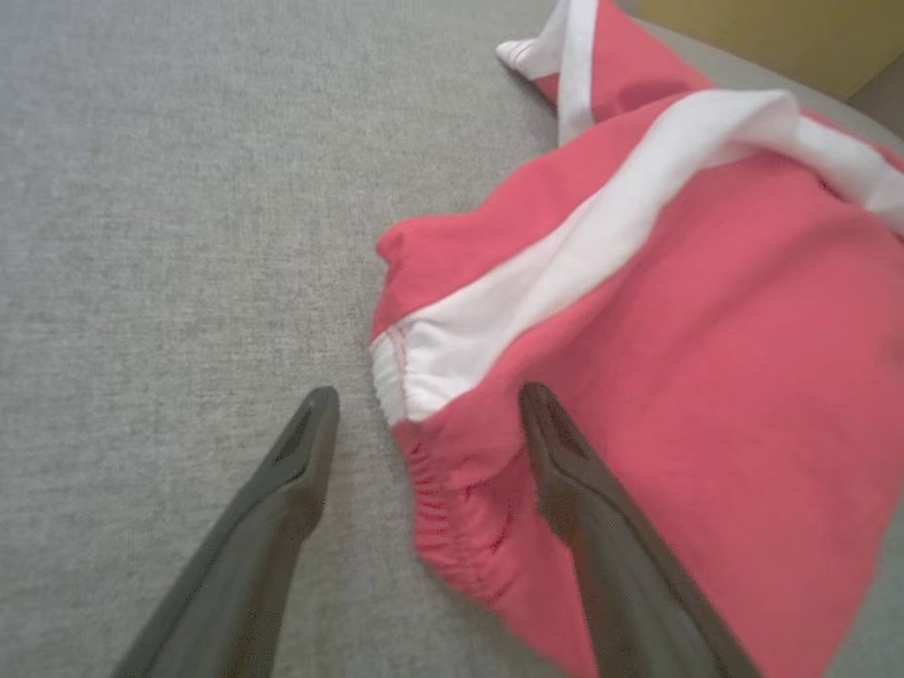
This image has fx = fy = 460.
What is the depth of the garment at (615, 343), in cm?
10.0
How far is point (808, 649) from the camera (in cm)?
8.5
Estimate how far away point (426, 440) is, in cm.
9.7
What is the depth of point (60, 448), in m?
0.090
